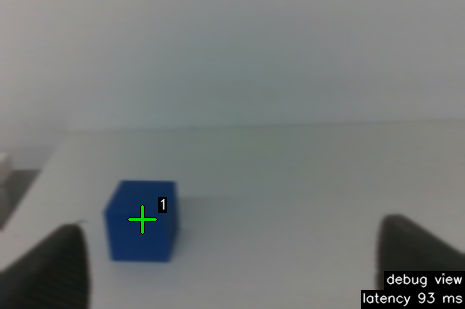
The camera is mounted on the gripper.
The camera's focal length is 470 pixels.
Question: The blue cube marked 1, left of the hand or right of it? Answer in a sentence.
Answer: To grasp the blue cube marked 1, the jaws have to slide left.

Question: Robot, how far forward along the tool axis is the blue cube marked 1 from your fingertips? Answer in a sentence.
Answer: Measured along the approach axis, the fingertips are short of the blue cube marked 1 by 232 mm.

